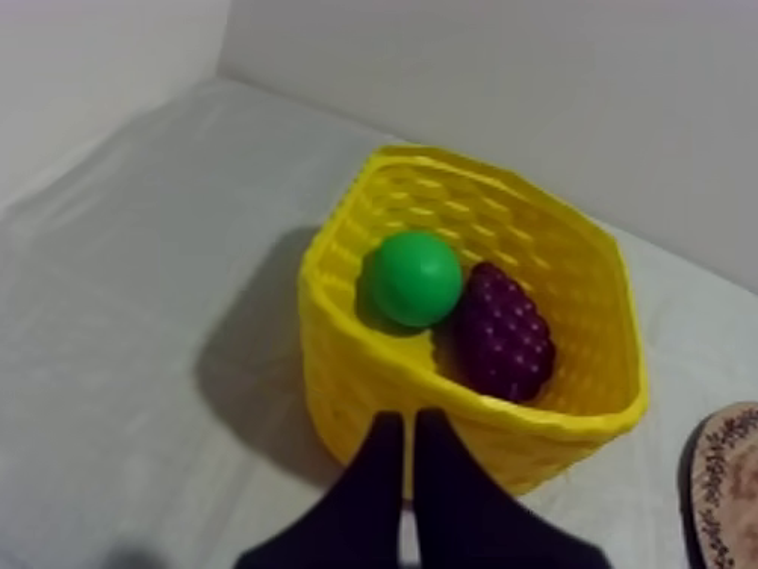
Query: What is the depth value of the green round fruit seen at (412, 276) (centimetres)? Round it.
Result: 38 cm
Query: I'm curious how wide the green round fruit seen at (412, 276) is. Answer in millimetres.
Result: 68 mm
